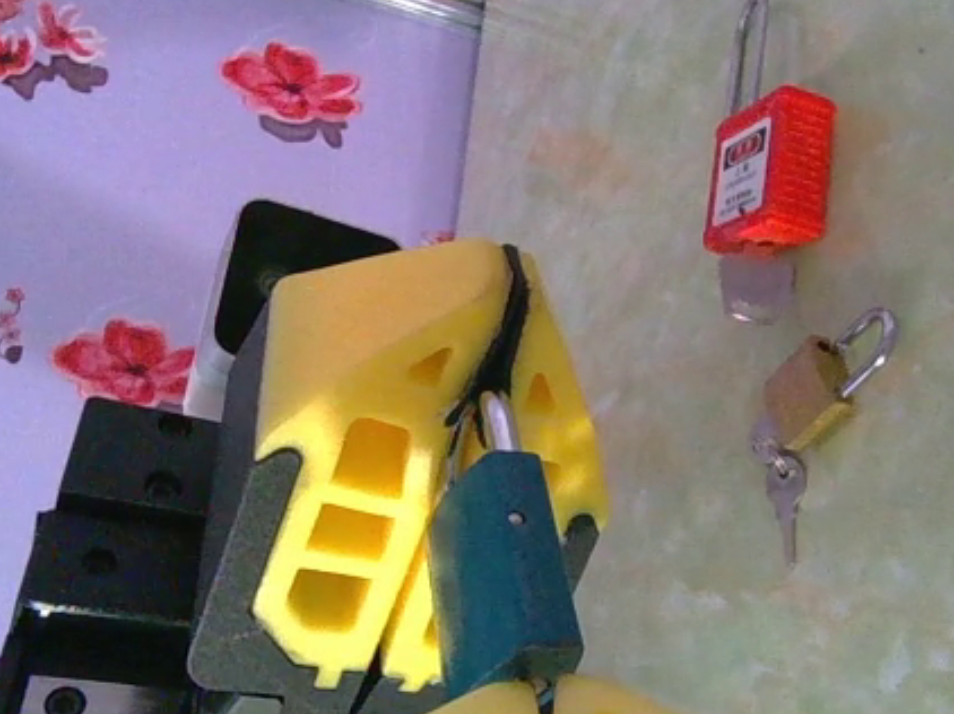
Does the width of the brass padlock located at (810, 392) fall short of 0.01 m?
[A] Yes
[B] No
B
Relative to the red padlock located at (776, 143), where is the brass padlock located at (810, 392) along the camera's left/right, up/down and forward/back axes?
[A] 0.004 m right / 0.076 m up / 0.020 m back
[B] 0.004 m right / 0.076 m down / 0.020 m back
B
